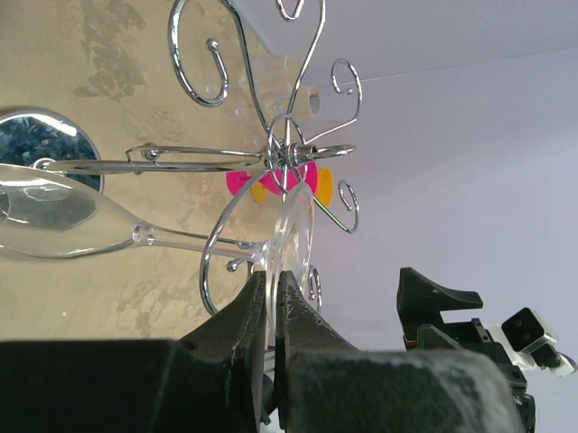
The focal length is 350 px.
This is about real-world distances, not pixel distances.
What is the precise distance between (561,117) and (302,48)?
1.981 ft

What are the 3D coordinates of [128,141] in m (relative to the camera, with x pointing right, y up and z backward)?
(-0.236, 0.113, -0.500)

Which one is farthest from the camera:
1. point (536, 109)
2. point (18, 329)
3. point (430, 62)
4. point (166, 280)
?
point (430, 62)

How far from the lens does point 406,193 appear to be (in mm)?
854

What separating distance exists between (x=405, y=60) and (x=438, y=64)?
8.3cm

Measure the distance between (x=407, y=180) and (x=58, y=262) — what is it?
2.397 feet

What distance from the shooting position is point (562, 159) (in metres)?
0.73

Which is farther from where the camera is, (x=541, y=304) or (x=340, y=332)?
(x=340, y=332)

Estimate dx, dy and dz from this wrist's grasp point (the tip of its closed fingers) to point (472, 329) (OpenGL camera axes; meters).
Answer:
(0.219, -0.104, -0.261)

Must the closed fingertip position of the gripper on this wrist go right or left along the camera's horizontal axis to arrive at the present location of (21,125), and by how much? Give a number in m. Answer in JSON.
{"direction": "left", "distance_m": 0.274}

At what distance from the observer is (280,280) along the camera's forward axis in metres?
0.13

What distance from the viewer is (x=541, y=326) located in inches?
14.76

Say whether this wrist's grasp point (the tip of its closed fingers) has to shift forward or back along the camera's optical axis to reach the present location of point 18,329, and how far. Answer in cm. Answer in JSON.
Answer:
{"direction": "forward", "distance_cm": 23.2}

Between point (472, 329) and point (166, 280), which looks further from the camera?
point (166, 280)

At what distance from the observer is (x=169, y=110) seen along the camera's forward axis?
1.860 ft

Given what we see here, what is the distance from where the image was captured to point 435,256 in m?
0.80

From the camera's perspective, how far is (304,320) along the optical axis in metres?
0.09

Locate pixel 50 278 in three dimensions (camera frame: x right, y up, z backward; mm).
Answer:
(-286, -69, -408)

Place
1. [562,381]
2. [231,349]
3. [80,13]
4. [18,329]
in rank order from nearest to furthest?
[231,349] < [18,329] < [80,13] < [562,381]

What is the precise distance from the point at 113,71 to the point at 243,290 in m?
0.48

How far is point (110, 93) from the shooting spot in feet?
1.55

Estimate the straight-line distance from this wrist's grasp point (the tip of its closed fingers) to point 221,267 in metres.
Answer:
0.57

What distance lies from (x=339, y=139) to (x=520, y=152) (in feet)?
1.41

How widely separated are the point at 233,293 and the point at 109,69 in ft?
1.52

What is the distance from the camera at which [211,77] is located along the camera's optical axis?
658 mm

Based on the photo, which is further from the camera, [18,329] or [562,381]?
[562,381]

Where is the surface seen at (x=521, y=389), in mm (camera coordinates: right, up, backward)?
(224, -167, -341)
